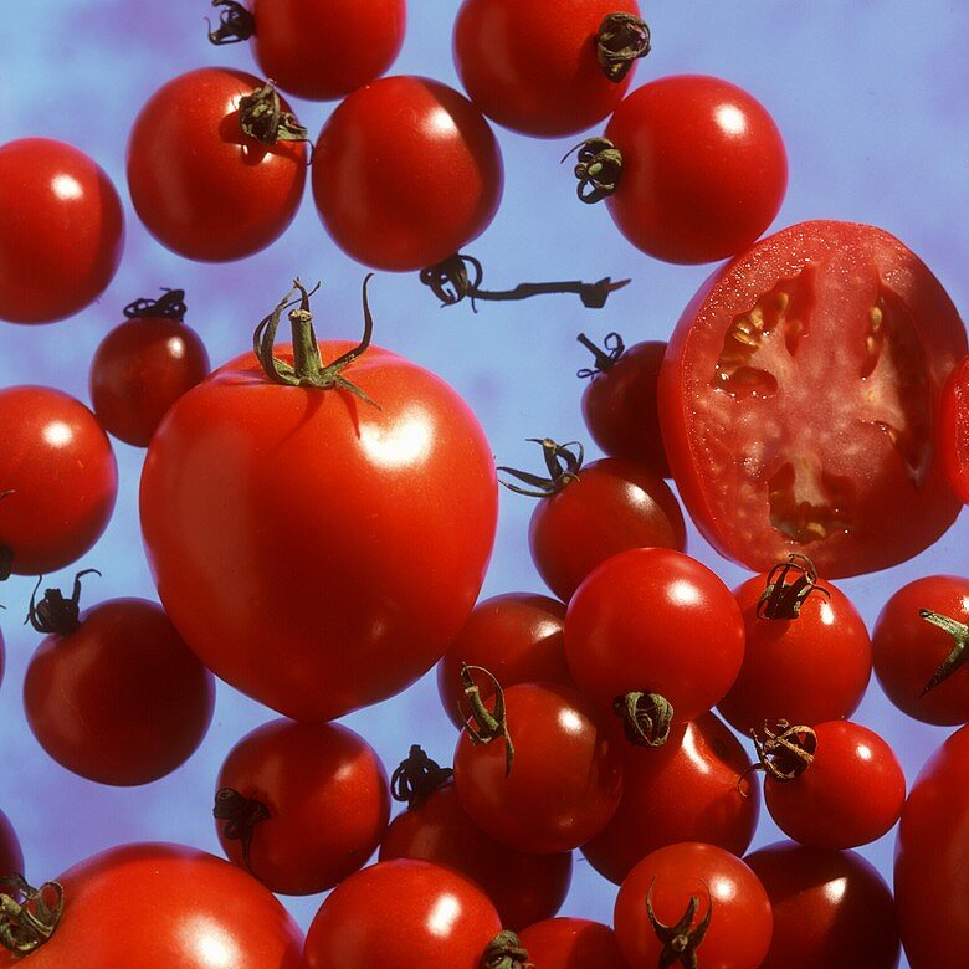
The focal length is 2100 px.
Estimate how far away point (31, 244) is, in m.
0.336
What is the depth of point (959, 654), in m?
0.326
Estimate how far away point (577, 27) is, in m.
0.339
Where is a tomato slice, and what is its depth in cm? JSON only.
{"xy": [813, 401], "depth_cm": 36.5}
